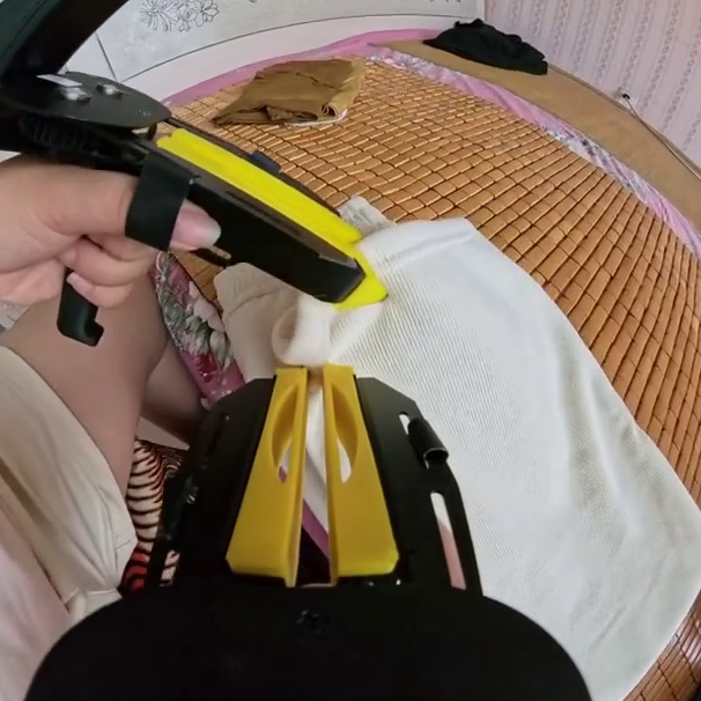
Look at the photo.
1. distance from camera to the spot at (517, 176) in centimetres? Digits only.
51.3
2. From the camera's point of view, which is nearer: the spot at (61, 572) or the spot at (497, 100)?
spot at (61, 572)
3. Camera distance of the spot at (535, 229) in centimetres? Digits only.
44.9
